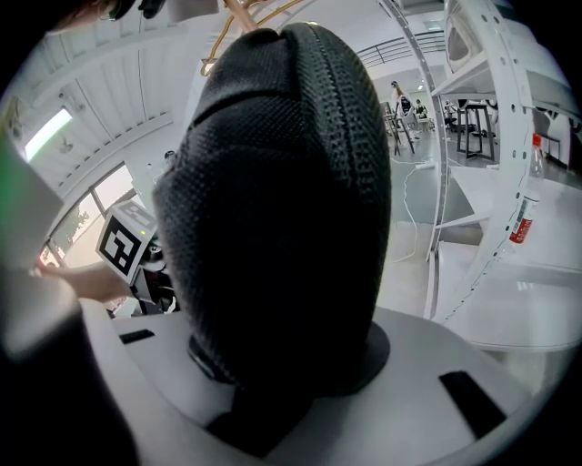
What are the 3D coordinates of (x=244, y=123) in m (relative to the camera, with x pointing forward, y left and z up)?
(0.046, 0.019, 0.043)

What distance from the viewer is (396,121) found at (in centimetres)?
173.7

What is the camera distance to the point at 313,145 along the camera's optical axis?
0.173ft

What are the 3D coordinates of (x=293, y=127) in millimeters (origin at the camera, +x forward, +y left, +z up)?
(51, -1, 43)

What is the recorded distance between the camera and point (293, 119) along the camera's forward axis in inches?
1.97

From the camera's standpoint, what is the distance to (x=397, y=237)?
0.830 meters

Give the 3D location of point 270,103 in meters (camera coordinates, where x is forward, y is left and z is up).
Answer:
(0.047, 0.009, 0.055)

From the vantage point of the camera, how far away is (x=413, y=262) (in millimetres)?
760

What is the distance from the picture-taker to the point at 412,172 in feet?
3.998

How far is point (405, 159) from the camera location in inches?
62.38

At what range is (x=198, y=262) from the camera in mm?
44

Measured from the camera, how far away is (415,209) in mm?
792
